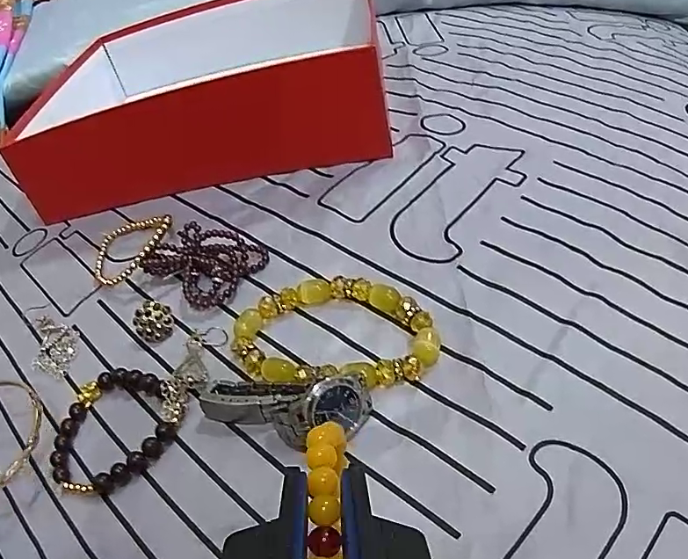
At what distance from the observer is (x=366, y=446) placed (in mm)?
183

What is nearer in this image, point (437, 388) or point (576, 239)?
point (437, 388)

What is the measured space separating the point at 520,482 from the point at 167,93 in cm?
23.9

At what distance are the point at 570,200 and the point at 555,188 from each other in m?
0.011

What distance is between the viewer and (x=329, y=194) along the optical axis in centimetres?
27.8

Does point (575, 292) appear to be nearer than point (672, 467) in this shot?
No

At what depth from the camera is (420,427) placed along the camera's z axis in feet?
0.604

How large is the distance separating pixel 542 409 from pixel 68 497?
185 mm

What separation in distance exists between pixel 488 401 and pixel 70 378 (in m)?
0.184

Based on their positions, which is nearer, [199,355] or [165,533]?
[165,533]

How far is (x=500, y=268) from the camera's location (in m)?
0.226

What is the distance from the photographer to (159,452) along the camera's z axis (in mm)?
191

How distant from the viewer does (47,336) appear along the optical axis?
0.249m

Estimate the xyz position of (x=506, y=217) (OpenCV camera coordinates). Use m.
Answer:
(0.076, -0.030, 0.247)

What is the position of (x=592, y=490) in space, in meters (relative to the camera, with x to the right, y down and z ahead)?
(0.082, 0.066, 0.155)

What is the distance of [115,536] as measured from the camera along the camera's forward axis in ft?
0.558

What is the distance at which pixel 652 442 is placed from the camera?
0.161m

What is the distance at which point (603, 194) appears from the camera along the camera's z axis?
248 millimetres

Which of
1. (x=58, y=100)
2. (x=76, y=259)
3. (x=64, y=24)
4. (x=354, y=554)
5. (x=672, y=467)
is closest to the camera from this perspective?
(x=354, y=554)

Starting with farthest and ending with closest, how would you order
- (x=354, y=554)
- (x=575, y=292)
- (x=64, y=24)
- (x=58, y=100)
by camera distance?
(x=64, y=24) → (x=58, y=100) → (x=575, y=292) → (x=354, y=554)

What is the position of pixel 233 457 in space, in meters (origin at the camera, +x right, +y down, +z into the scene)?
(-0.040, 0.064, 0.188)

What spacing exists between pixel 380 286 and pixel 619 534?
0.133 m

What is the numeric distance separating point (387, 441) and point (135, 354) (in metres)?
0.121
